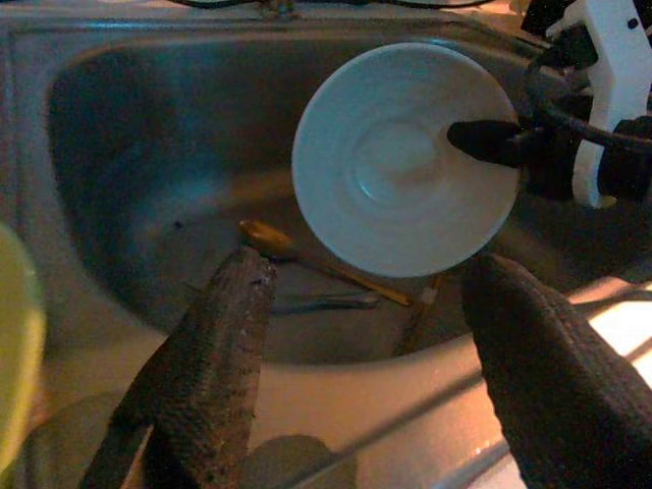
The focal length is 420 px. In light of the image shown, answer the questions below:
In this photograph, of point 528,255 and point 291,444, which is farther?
point 528,255

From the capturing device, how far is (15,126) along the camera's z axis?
0.228 metres

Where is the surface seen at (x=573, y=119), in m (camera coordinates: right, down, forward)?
(0.125, -0.065, 0.211)

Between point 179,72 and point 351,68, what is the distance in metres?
0.185

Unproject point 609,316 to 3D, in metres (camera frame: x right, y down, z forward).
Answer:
(0.119, 0.030, 0.173)

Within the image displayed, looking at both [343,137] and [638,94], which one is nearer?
[638,94]

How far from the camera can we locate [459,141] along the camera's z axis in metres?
0.300

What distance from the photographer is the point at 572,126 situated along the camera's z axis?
21.1cm

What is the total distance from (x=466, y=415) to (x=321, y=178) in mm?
214

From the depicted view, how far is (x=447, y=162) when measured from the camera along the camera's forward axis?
1.047 ft

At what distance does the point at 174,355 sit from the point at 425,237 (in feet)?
0.896

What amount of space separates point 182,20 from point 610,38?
351 millimetres

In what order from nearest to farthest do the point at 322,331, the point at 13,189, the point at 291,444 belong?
the point at 291,444
the point at 13,189
the point at 322,331

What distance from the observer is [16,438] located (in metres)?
0.107

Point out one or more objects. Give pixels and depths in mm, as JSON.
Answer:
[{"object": "darker utensil", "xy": [321, 301], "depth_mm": 401}, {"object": "golden spoon", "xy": [267, 237], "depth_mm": 433}]

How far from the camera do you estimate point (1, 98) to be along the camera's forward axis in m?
0.246

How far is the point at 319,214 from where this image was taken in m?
0.310

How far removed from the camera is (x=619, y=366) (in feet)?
0.205
